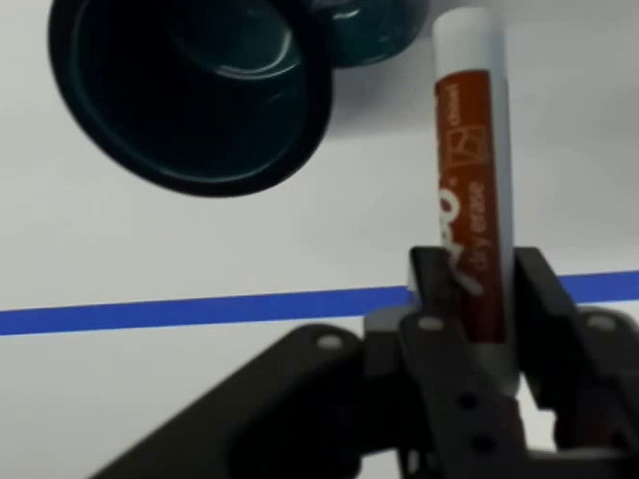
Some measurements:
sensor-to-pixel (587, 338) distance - 121 millimeters.
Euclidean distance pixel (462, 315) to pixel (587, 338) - 36 millimeters.
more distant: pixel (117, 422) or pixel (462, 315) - Pixel (117, 422).
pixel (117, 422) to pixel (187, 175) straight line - 350 millimeters.
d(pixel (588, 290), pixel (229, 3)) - 260 millimeters.
